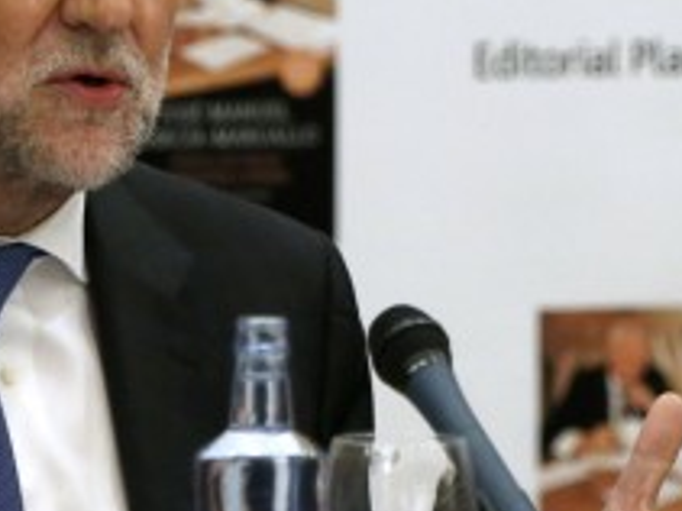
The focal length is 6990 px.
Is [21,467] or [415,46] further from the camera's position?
[415,46]

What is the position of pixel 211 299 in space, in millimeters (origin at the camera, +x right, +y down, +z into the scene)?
(-145, 49, 7845)

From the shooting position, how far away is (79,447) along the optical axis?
24.6 ft

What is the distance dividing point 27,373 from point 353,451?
1857 mm

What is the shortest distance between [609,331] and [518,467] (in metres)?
0.25

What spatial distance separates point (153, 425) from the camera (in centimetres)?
750

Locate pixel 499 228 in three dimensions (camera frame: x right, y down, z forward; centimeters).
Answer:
(22, -4, 993)

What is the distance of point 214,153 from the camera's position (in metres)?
9.95

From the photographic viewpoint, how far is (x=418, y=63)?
9.86 metres

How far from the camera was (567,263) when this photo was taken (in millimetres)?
9942

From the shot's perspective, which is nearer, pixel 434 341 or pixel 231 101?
pixel 434 341

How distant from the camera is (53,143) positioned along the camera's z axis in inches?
294

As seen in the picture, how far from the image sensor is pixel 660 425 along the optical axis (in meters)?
6.75

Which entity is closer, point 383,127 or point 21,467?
point 21,467

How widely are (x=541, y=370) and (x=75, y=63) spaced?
2524 millimetres

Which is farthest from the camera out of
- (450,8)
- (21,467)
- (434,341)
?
(450,8)

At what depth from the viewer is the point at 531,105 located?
989 cm

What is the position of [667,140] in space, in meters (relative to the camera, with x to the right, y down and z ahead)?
(0.46, -0.16, 9.94)

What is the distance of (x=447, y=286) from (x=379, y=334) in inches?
151

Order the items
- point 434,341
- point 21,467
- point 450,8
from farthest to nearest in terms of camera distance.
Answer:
point 450,8 → point 21,467 → point 434,341

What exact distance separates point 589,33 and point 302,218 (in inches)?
19.1

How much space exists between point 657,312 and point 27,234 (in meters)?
2.43

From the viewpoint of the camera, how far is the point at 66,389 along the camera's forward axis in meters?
7.57
